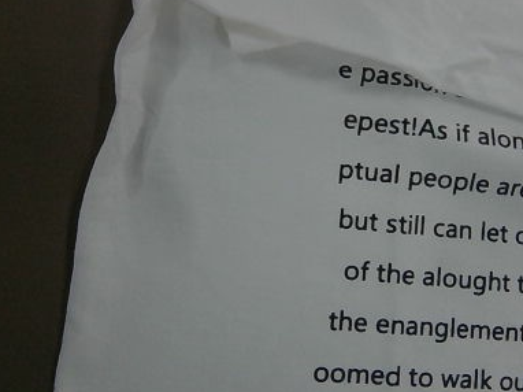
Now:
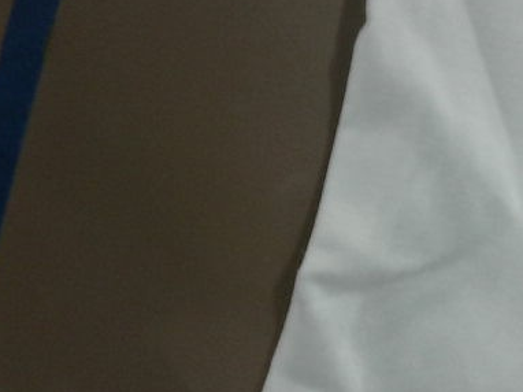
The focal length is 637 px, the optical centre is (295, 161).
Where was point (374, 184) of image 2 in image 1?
out of view
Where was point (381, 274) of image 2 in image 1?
out of view
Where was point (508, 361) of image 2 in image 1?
out of view
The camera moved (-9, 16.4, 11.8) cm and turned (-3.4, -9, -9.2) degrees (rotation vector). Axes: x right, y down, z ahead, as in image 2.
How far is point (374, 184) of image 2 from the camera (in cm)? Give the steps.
Match in image 1: out of view, so can't triangulate
Depth ≈ 15.1 cm
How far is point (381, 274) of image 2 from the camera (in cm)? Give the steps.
Match in image 1: out of view, so can't triangulate
Depth ≈ 15.1 cm
